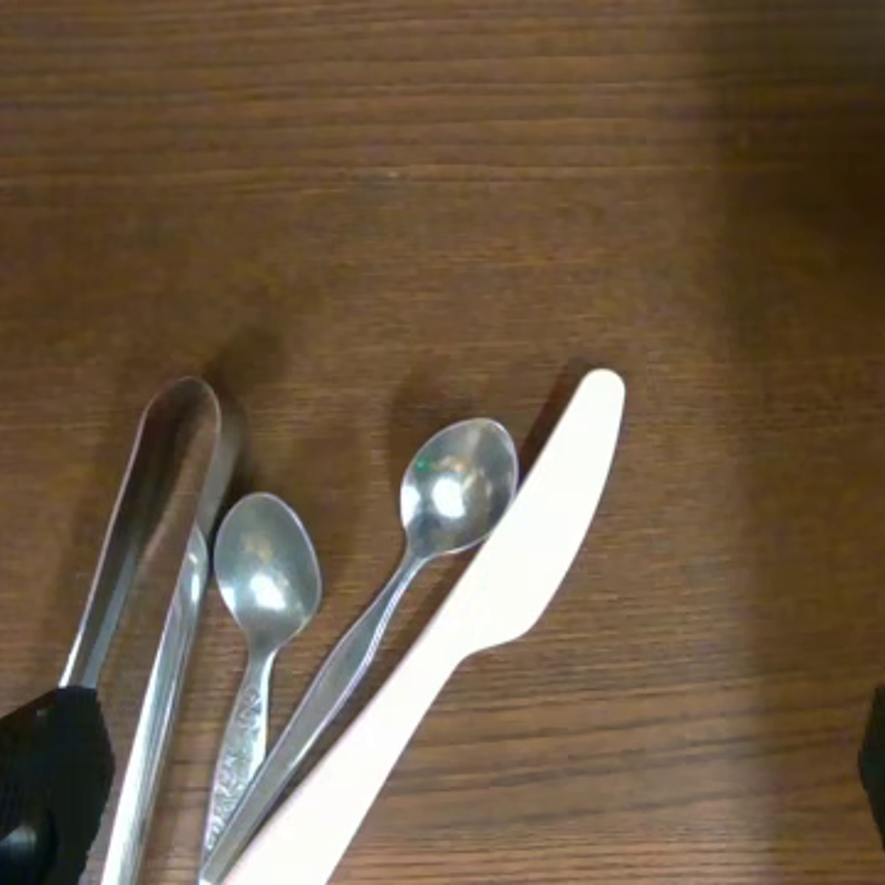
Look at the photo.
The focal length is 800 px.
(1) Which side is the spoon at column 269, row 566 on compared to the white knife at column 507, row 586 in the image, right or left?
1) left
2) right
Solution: 1) left
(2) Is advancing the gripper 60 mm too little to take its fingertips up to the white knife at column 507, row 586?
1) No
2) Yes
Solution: 2) Yes
